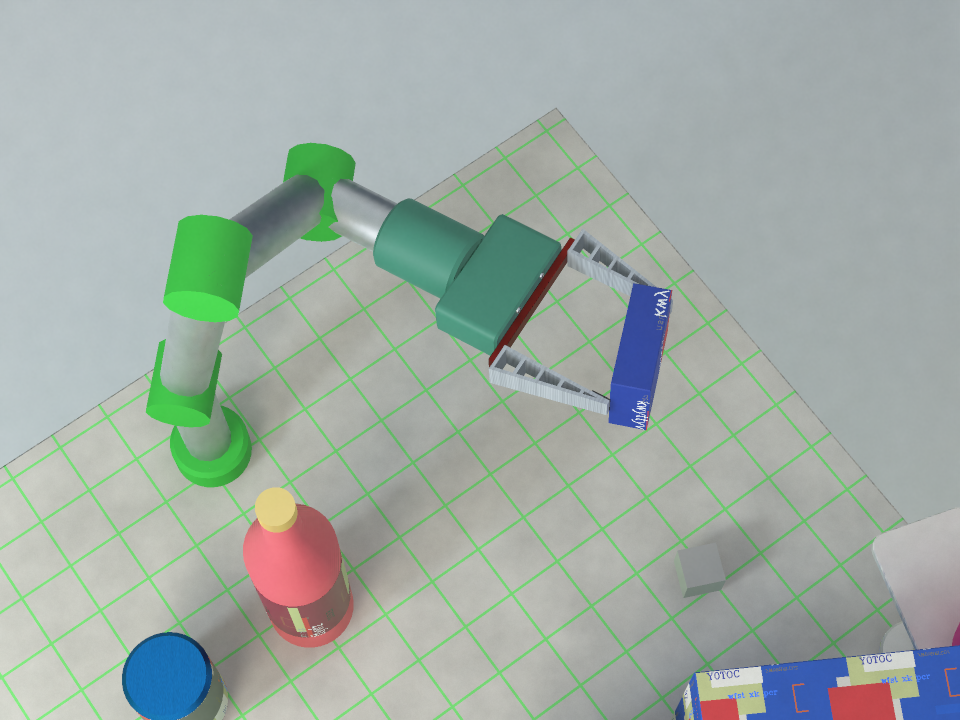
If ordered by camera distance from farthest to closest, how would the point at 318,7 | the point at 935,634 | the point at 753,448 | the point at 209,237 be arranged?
1. the point at 318,7
2. the point at 753,448
3. the point at 935,634
4. the point at 209,237

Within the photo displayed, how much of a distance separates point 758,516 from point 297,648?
1.415ft

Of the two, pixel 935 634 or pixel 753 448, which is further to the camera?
pixel 753 448

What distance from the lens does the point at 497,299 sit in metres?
1.366

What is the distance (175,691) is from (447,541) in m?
0.291

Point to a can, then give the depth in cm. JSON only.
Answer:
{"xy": [173, 680], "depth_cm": 150.8}

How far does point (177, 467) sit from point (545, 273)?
1.557ft

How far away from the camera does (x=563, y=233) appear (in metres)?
1.777

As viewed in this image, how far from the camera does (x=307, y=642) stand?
161.1 centimetres

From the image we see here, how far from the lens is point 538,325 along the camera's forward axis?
174.2 cm

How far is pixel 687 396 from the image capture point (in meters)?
1.715

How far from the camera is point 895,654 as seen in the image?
130.6cm

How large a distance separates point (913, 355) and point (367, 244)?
1399 mm

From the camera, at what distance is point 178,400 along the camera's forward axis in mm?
1496

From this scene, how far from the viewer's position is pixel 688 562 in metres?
1.620

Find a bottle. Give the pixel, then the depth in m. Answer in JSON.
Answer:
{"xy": [298, 570], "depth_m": 1.437}

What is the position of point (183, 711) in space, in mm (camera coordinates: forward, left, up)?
(1499, 241, -286)

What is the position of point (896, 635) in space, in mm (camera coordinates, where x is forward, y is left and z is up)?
(1623, -367, -243)
